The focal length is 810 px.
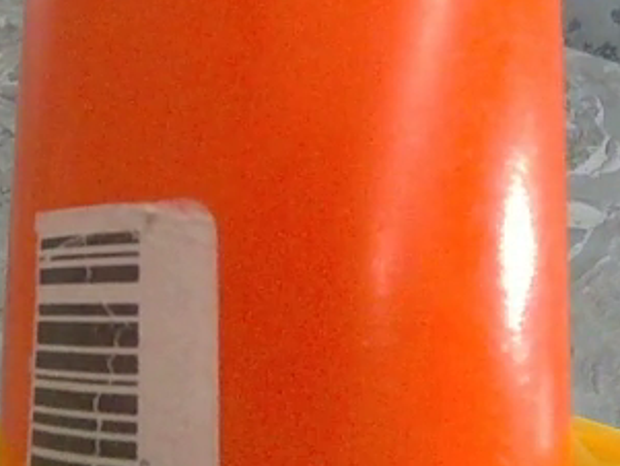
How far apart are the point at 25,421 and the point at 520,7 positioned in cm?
5.1

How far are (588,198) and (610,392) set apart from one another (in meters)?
0.140

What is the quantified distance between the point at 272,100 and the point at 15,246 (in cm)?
2.6

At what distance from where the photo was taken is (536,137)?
6.6 cm

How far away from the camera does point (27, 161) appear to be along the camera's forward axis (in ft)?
0.213

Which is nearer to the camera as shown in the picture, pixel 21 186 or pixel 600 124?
pixel 21 186

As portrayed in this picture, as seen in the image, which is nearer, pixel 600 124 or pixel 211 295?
pixel 211 295

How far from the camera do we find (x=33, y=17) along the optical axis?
0.066 metres

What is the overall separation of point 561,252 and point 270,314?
0.093 ft

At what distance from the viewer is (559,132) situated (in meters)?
0.071

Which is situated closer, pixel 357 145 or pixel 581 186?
pixel 357 145

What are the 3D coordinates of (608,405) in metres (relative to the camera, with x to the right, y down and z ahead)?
(0.111, 0.064, 0.315)

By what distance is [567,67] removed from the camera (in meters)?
0.566

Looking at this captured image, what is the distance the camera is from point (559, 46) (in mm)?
72

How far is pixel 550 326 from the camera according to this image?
0.222ft

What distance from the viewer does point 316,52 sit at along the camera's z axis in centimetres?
5.6

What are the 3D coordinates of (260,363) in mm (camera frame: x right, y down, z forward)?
(-3, 9, 56)

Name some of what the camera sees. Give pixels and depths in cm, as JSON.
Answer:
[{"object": "orange bottle", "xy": [297, 176], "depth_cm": 5.6}]
